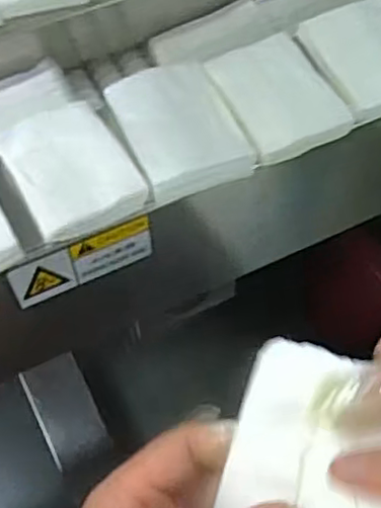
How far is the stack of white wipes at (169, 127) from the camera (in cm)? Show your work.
Edge pixels: (149, 66), (209, 187)
Actual span: about 9.4 cm
Span in pixels = sqrt((209 - 149)^2 + (187 - 66)^2) = 135 px
Focal length: about 670 px
Distance = focal length * actual span / span in pixels = 670 * 9.4 / 135 = 46.7 cm
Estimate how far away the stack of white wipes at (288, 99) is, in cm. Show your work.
Edge pixels: (250, 44), (312, 149)
Actual span: about 8.7 cm
Span in pixels = sqrt((312 - 250)^2 + (149 - 44)^2) = 122 px
Distance = focal length * actual span / span in pixels = 670 * 8.7 / 122 = 47.8 cm
